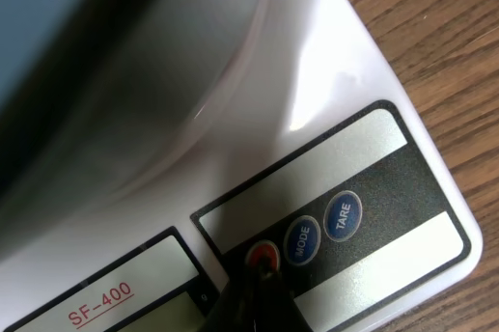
Along the gripper's own axes, the white scale located at (336, 122) is offset from the fingertips by 2.3 cm to the right, 4.5 cm up and 1.7 cm forward.
